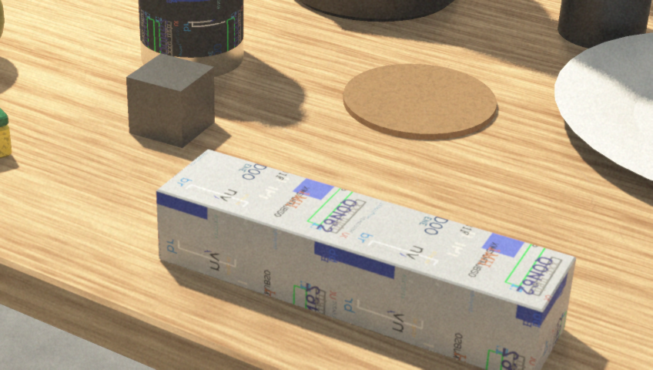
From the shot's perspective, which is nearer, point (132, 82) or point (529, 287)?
point (529, 287)

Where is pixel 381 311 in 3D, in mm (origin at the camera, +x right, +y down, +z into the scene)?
(25, 57, 563)

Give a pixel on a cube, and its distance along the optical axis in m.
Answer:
(171, 100), 0.699 m

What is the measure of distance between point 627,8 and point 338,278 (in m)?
0.364

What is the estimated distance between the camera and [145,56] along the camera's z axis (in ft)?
2.609

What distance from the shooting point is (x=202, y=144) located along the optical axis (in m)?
0.716

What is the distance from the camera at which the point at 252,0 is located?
0.899 meters

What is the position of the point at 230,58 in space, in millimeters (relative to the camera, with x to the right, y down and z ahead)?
(-61, -80, 794)

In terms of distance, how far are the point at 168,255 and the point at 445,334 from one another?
14.6 cm

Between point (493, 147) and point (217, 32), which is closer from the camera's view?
point (493, 147)

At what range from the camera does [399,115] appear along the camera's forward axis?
2.448ft

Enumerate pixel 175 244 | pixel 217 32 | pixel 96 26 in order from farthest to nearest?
1. pixel 96 26
2. pixel 217 32
3. pixel 175 244

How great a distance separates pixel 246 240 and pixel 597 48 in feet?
1.092

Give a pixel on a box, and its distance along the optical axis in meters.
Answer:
[367,261], 0.554 meters

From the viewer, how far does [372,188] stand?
2.232ft

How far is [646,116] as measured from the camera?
75.5cm

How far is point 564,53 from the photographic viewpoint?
0.839 metres

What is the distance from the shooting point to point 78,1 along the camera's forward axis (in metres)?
0.886

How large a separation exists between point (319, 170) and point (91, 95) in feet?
0.532
